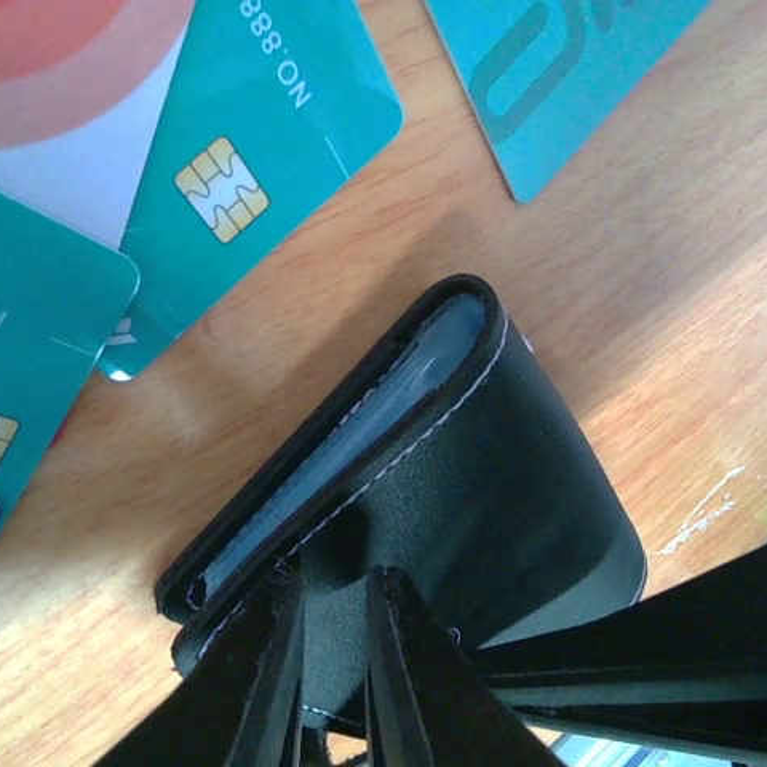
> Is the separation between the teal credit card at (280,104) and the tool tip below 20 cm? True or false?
true
